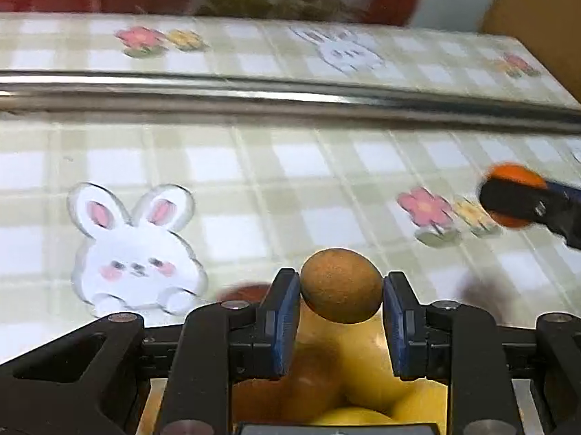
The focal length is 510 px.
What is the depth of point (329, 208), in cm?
35.1
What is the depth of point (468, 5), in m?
1.182
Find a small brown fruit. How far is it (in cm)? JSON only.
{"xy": [339, 286], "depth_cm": 14.3}
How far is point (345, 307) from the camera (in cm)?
14.2
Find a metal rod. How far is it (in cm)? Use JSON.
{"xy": [239, 97], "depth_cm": 37.5}
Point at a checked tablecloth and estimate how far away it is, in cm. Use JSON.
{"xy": [5, 177], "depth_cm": 27.4}
